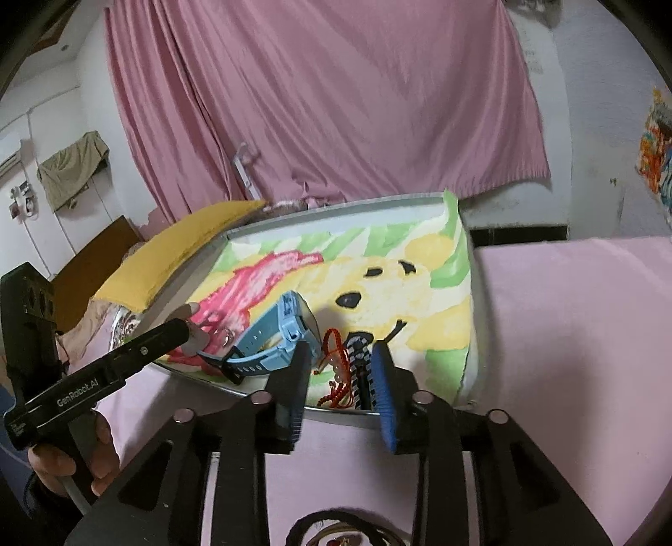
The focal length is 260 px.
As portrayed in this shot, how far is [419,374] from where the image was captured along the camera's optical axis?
0.143 metres

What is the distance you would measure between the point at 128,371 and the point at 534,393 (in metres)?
0.239

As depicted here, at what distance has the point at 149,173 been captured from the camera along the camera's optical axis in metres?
1.427

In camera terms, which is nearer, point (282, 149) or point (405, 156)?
point (405, 156)

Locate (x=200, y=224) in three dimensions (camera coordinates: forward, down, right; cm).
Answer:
(70.8, -18.4, -42.7)

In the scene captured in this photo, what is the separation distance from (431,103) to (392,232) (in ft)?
3.208

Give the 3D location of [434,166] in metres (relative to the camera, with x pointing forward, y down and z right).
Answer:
(1.065, -0.552, 0.454)

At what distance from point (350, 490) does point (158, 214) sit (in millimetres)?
2399

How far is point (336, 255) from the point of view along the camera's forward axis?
28.4cm

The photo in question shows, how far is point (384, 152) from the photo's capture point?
3.577 ft

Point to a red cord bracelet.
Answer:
(343, 369)

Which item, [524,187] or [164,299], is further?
[524,187]

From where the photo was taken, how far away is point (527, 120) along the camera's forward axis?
748mm

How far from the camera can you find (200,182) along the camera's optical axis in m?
1.436

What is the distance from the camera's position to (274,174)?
52.14 inches

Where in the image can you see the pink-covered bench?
(567, 319)

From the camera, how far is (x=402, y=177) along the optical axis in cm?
115.5

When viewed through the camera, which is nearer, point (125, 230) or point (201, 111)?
point (201, 111)

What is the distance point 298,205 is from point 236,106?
728 mm
